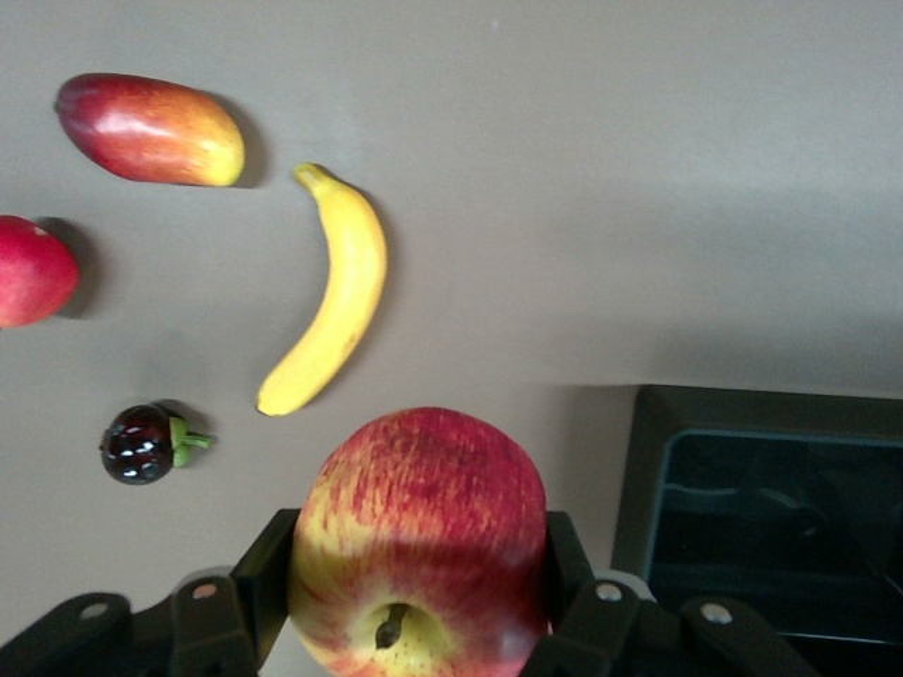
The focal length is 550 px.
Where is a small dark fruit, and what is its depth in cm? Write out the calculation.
Pixel: (138, 444)
Opposite edges: (131, 408), (168, 471)
Size in the image = √((168 - 131)² + (471 - 408)²) = 73 px
True size ≈ 5.7 cm
Distance = focal length · true size / size in the image = 550 · 5.7 / 73 = 42.9 cm
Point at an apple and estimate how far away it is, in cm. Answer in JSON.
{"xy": [419, 543], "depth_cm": 12.2}
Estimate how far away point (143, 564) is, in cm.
49.9
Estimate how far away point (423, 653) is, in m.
0.128
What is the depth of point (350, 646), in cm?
12.9
